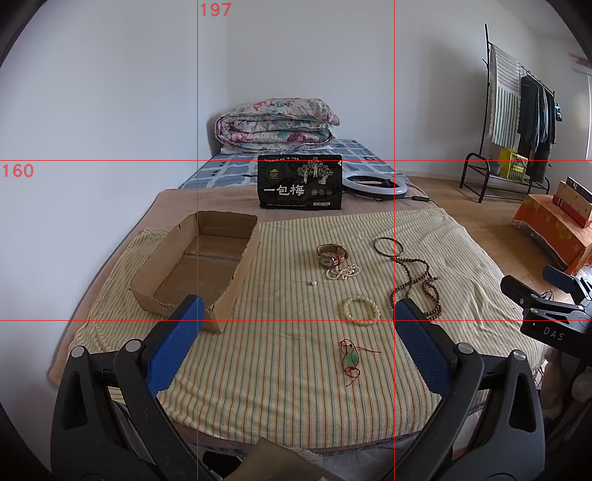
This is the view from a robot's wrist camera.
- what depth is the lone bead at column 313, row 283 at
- 39.4 centimeters.
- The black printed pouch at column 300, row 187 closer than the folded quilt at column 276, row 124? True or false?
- True.
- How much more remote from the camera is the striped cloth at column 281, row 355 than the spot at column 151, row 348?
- 22.0 centimeters.
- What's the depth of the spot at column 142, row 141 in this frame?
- 57.7 centimeters.
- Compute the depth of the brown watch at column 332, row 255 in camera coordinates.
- 46.5 centimeters.
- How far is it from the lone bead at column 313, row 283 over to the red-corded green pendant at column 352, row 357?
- 15.3 centimeters.
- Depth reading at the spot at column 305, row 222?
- 57.2 centimeters.
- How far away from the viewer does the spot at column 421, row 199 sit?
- 69.2 centimeters.
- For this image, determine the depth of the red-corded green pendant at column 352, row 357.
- 27.5 centimeters.
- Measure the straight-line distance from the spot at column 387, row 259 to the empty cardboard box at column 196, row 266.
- 38.8 centimeters.
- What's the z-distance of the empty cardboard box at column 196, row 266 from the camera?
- 42.2 centimeters.
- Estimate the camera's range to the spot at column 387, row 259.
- 44.7 centimeters.
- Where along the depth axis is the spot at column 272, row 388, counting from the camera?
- 24.0 centimeters.
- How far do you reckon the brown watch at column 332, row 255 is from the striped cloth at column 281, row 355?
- 23.9 centimeters.
